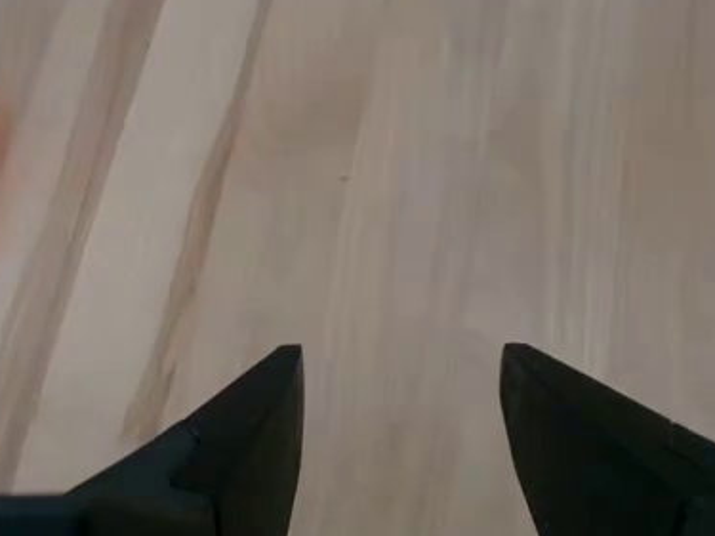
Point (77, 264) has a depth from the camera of 22.3cm.
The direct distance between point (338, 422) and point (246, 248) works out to 6.8cm.
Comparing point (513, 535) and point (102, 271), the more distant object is point (102, 271).
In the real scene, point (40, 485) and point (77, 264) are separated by 7.7cm, point to point.
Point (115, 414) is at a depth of 20.7cm.
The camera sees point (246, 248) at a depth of 21.8cm.
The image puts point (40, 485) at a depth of 20.3cm.
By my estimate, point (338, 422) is 19.8cm from the camera.
